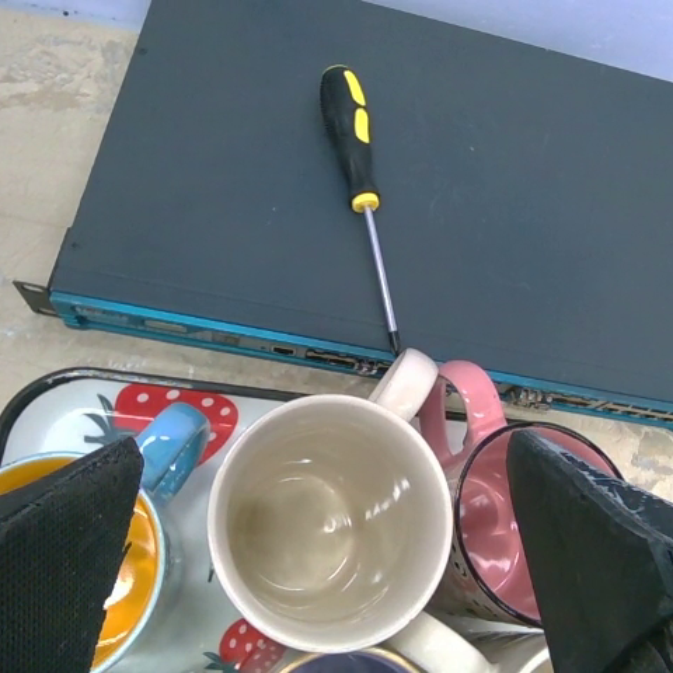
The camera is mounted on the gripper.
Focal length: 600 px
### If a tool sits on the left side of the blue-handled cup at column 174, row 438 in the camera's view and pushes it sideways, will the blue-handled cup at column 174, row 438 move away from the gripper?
no

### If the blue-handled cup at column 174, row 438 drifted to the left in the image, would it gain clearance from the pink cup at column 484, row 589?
yes

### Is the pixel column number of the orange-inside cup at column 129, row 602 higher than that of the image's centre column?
no

